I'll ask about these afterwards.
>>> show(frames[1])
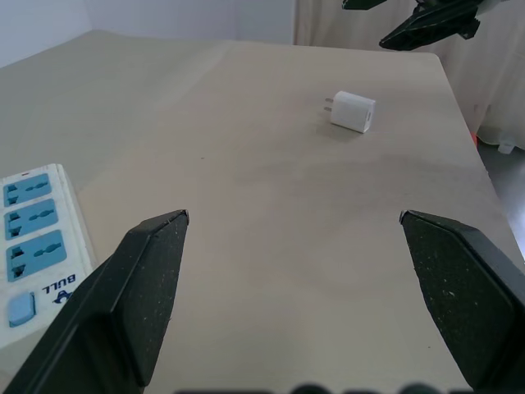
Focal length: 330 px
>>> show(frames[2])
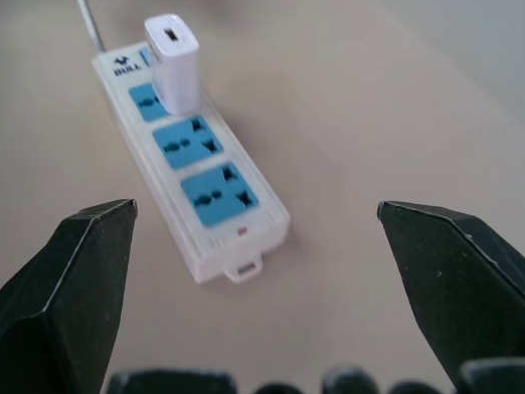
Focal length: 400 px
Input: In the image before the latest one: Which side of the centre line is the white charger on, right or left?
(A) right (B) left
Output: A
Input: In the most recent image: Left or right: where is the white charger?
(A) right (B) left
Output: B
